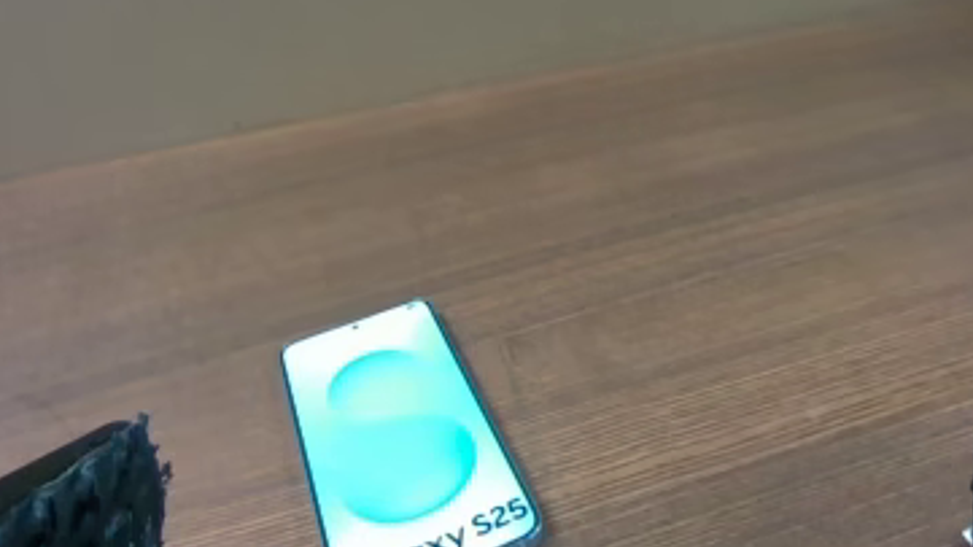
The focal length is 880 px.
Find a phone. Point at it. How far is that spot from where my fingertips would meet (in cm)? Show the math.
Where the fingertips would meet: pixel (578, 473), depth ≈ 9.5 cm
Phone: pixel (427, 510), depth ≈ 29.9 cm
Forward = object depth - fingertip depth = 29.9 - 9.5 = 20.4 cm
Right of the fingertips ≈ -5.4 cm
Down from the fingertips ≈ 8.5 cm
Distance = √(forward² + right² + down²) = √(20.4² + (-5.4)² + 8.5²) = 22.8 cm
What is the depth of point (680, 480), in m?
0.312
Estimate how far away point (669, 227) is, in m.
0.458
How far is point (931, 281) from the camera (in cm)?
40.0
